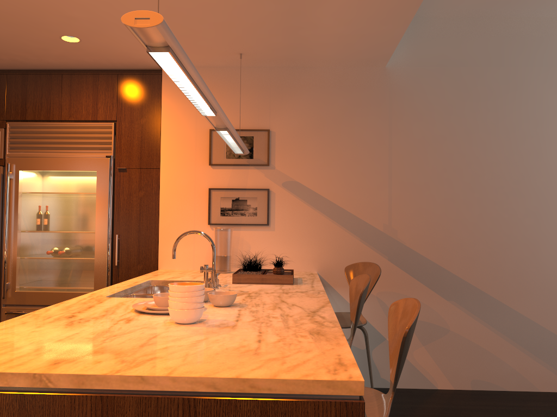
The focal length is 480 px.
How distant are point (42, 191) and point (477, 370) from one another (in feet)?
12.6

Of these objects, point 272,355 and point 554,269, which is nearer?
point 272,355

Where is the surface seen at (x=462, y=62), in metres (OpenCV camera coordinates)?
(1.49, -1.19, 3.91)

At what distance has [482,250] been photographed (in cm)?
385

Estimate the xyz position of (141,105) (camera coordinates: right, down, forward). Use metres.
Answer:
(-1.15, -0.86, 4.03)

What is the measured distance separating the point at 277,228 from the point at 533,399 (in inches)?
91.5

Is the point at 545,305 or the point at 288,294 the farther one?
the point at 545,305

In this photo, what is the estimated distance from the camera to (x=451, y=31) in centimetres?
392

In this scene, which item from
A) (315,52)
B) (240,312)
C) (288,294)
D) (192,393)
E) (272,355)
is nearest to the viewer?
(192,393)

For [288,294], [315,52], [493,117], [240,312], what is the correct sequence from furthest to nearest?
1. [493,117]
2. [315,52]
3. [288,294]
4. [240,312]

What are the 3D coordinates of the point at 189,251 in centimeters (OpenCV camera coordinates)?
(-73, 35, 394)

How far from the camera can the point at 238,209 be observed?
12.9 ft

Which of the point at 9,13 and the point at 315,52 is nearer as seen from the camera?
the point at 9,13

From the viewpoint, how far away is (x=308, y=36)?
3308mm

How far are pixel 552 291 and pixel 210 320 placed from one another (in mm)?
3116

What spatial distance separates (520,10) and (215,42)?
240 centimetres

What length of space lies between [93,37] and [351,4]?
1816 millimetres

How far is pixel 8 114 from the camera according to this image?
13.4 ft

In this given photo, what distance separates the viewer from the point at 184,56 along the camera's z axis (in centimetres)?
160

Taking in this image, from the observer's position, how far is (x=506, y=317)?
383 cm

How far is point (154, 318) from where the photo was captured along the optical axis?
1913 millimetres

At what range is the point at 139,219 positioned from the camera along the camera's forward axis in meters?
4.00

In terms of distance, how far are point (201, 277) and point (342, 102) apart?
5.92 feet
